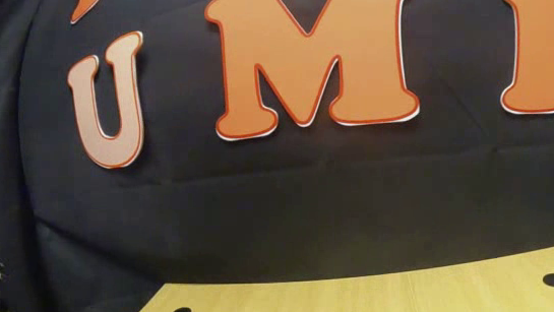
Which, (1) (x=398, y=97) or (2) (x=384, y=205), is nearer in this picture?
(1) (x=398, y=97)

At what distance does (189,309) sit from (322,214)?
16.39 inches

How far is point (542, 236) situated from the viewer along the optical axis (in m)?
0.53

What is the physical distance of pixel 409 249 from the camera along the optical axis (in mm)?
604

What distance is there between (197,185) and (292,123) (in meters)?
0.24

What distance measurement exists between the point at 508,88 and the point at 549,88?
9.0 cm

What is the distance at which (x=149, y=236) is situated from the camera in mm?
734

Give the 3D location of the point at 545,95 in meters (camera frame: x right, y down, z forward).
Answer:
(0.469, -0.149, 0.445)

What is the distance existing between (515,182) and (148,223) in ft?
2.64

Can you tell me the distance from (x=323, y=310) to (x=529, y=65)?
661mm

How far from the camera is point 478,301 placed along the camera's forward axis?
45.8 centimetres

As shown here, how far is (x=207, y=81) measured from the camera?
0.58 metres

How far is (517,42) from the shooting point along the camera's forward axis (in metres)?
0.43

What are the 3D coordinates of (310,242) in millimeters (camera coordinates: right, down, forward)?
(62, 196, 646)

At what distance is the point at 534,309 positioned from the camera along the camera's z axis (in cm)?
37.7

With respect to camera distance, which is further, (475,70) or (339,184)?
(339,184)

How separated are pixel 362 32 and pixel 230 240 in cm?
52.2

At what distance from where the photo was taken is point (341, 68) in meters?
0.52

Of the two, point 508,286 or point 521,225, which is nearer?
point 508,286

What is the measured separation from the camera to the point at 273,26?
527 mm

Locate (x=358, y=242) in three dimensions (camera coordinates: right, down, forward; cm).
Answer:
(15.7, 19.6, 62.3)
